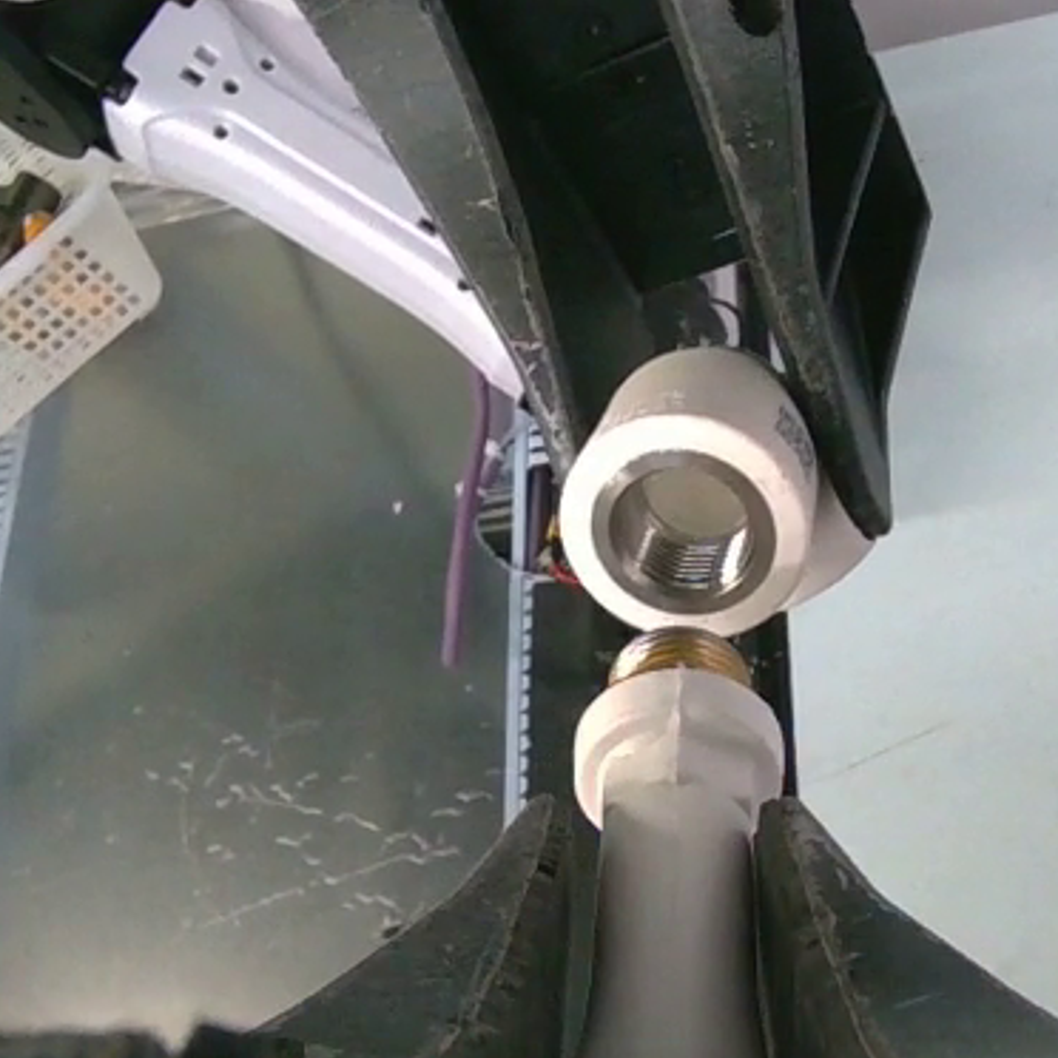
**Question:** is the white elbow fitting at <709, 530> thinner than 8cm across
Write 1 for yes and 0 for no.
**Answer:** 1

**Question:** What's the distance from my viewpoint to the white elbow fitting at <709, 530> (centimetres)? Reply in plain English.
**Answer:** From the lens, the white elbow fitting at <709, 530> is about 18.4cm away.

